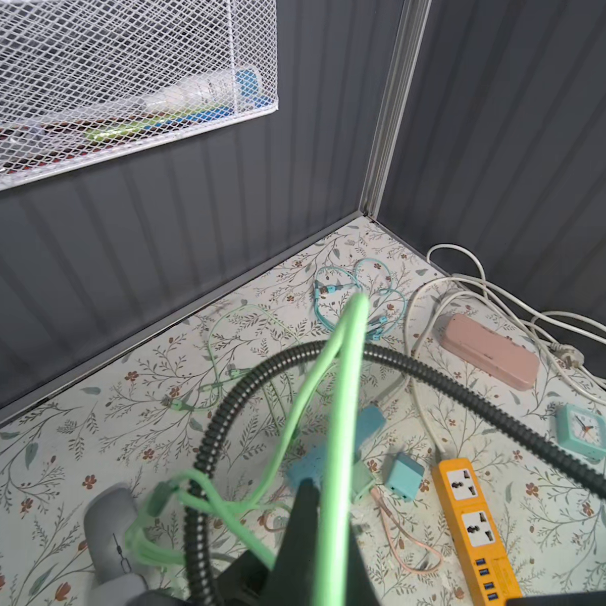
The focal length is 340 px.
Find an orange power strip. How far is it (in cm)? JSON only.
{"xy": [493, 584], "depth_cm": 40.2}
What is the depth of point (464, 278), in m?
0.741
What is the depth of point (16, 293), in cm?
43.5
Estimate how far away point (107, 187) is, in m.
0.437
